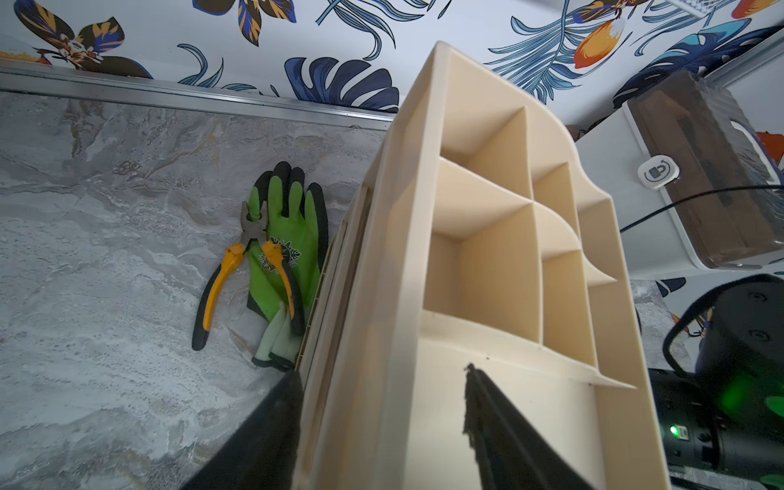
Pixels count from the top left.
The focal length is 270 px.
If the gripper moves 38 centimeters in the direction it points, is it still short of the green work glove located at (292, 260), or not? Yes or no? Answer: No.
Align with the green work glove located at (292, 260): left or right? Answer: Left, I think.
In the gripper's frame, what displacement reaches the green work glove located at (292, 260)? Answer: It's 11.3 centimeters left, 9.2 centimeters down and 22.1 centimeters forward in the gripper's frame.
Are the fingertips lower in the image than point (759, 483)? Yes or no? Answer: No.
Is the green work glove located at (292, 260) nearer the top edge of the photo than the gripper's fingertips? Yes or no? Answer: Yes.
